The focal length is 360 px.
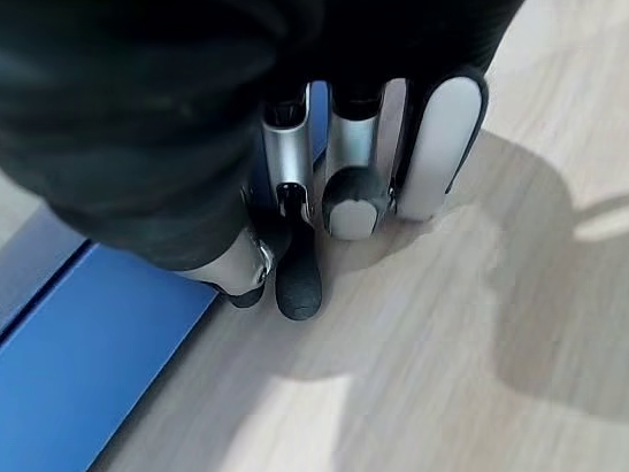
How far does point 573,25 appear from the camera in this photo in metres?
0.183

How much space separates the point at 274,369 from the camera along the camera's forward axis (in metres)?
0.129

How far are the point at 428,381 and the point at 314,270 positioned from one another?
0.166 ft

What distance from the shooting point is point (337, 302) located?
13.6 cm

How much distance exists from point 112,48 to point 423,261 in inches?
4.67

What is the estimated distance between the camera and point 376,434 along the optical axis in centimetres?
10.8

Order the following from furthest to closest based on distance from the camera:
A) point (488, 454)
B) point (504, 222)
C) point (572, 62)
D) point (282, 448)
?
point (572, 62) → point (504, 222) → point (282, 448) → point (488, 454)

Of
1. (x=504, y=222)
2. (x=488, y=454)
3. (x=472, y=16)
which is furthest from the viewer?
(x=504, y=222)

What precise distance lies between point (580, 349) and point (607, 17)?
0.505 ft

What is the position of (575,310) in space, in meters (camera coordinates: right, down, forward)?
(0.072, 0.021, 0.109)

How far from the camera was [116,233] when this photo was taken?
5.5 cm

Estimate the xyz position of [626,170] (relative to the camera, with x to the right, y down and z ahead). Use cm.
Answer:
(9.7, -2.0, 12.8)

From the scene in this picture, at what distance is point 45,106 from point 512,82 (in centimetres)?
18.6

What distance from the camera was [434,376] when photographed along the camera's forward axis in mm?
112

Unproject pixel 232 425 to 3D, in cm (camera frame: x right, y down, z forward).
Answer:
(-2.9, 6.7, 12.3)

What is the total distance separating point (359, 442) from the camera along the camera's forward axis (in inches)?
4.26

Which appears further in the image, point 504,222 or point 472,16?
point 504,222

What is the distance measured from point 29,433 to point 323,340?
95mm

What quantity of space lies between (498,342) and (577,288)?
2.7 centimetres

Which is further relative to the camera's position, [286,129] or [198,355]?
[198,355]

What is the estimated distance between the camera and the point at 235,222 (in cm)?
8.1

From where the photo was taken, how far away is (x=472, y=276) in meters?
0.127

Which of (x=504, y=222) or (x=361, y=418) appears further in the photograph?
(x=504, y=222)
